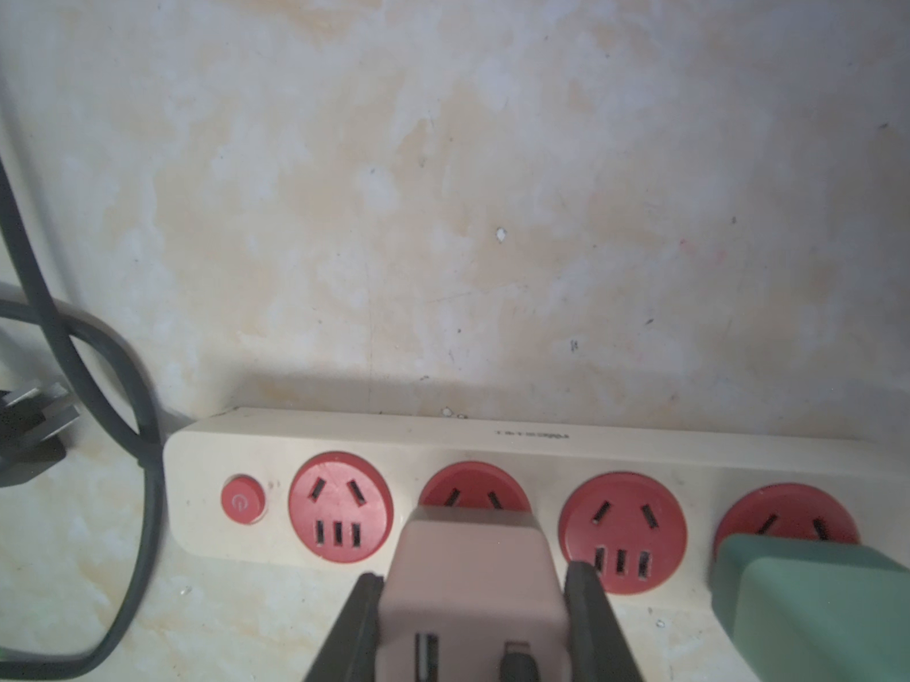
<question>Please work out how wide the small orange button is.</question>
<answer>0.6 inches</answer>
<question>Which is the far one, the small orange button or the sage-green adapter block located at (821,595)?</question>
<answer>the small orange button</answer>
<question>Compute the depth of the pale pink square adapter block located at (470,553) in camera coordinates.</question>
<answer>3.6 inches</answer>
